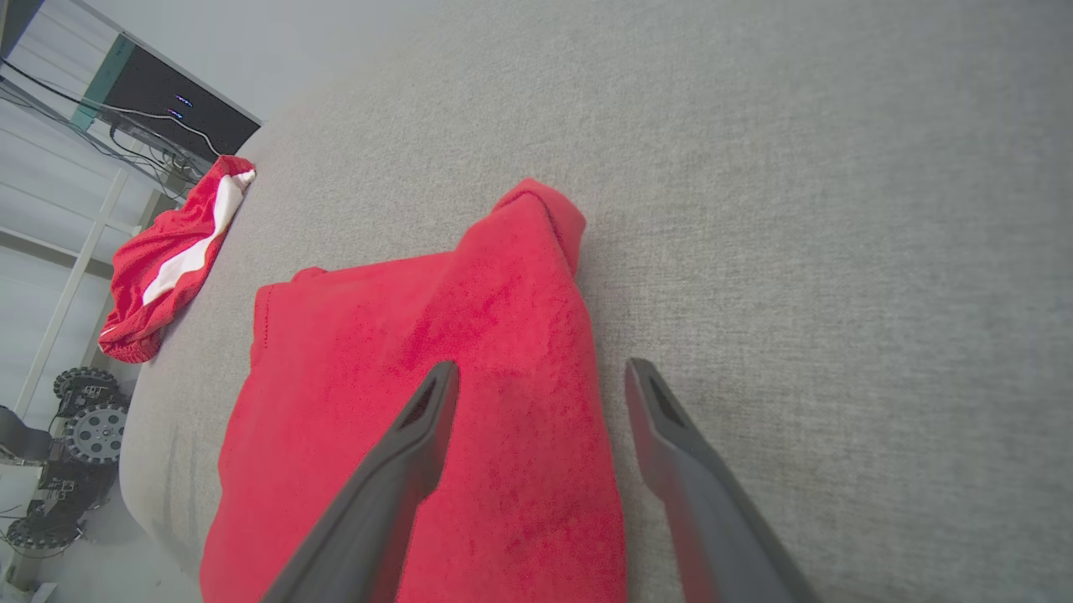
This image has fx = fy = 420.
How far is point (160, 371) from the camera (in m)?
0.400
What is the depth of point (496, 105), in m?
0.226
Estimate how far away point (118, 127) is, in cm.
113.3
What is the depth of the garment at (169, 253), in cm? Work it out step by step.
Real size ≈ 23.8 cm
Edges: (103, 351), (235, 157)
Apparent size = sqrt((235 - 103)^2 + (351 - 157)^2) = 235 px
Depth = focal length * real size / apparent size = 420 * 23.8 / 235 = 42.5 cm
